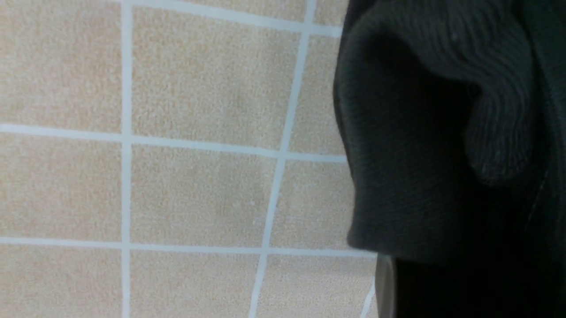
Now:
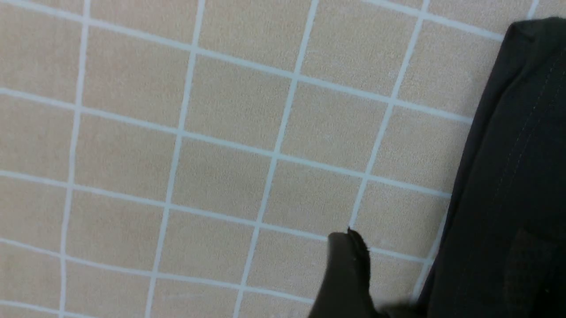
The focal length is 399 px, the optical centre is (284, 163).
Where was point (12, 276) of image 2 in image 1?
out of view
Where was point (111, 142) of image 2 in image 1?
out of view
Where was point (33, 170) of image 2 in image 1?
out of view
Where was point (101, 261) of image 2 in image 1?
out of view
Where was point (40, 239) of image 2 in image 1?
out of view
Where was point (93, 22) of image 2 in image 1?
out of view
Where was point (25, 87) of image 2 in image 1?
out of view
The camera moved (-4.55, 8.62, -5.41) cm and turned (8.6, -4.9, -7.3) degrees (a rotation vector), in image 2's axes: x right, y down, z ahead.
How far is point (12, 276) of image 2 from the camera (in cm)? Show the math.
Match in image 1: out of view, so can't triangulate
Depth ~ 24.1 cm
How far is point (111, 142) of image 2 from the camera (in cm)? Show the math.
Match in image 1: out of view, so can't triangulate
Depth ~ 22.1 cm
